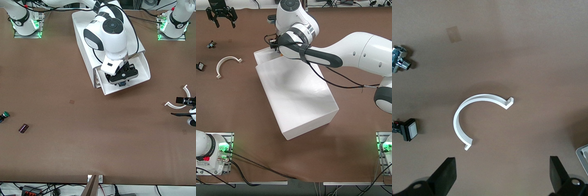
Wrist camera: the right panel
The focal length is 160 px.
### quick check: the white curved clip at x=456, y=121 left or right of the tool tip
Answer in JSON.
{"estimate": "left"}

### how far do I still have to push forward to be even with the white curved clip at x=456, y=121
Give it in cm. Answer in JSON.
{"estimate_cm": 24.0}

